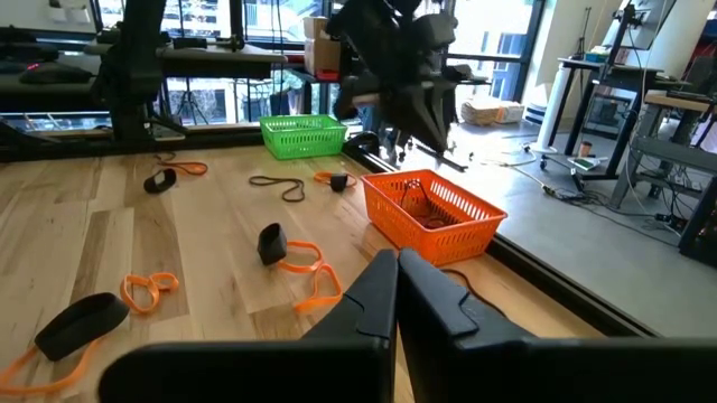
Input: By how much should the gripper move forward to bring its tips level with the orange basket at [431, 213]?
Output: Approximately 14.3 in
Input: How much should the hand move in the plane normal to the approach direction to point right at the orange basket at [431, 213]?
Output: 3.1 in right, then 5.3 in down
